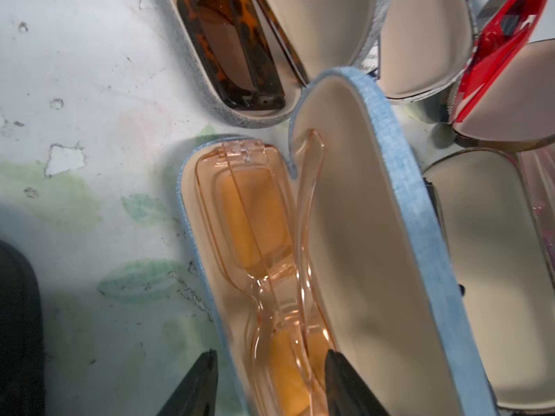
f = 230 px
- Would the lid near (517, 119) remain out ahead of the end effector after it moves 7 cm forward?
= Yes
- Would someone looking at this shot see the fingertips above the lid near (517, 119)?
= No
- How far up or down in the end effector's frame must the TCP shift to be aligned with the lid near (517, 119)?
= 7.3 cm up
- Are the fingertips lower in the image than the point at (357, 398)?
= No
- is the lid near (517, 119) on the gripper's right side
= Yes
